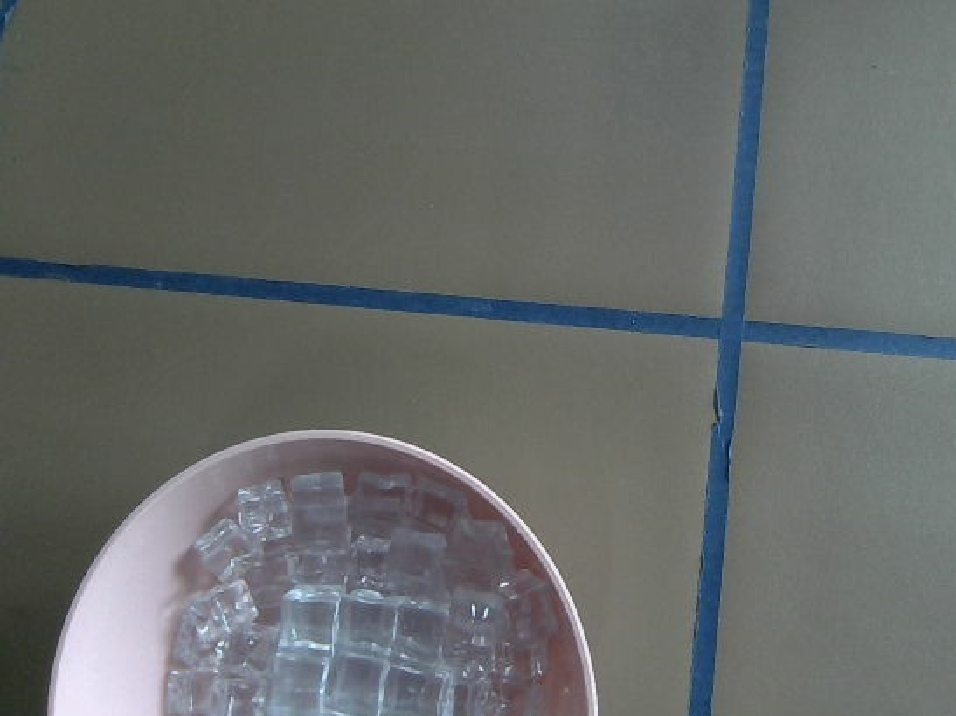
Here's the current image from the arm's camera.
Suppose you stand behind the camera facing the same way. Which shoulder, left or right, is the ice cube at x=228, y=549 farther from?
Right.
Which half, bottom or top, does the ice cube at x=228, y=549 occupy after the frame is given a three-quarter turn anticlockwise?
Top.
